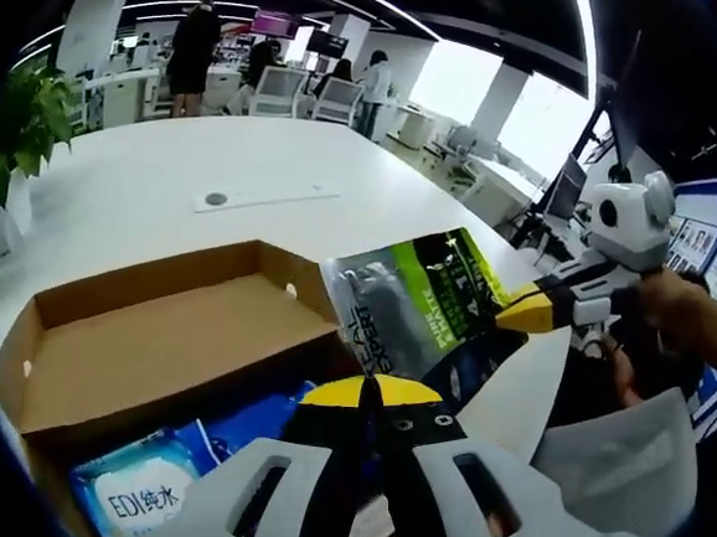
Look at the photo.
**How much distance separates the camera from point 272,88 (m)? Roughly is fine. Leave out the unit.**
1.9

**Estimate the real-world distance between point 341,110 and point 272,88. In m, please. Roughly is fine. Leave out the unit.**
1.0

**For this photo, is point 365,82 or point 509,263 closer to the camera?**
point 509,263

